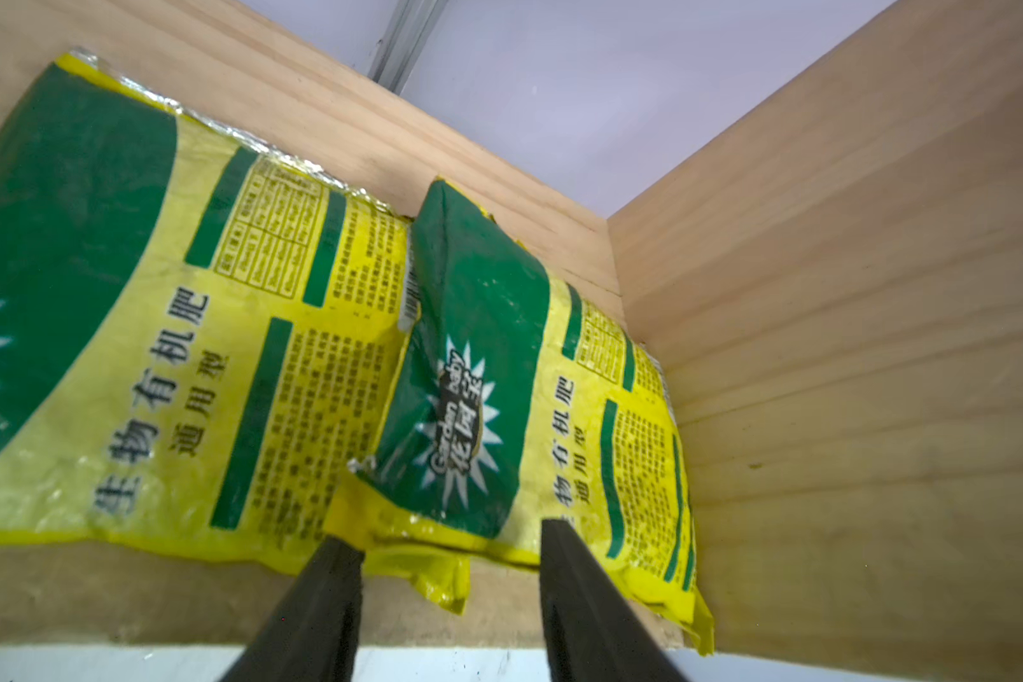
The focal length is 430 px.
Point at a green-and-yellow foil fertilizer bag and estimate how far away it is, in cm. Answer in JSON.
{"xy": [130, 319], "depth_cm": 8.9}
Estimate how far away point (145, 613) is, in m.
0.089
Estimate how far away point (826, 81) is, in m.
0.164
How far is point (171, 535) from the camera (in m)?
0.084
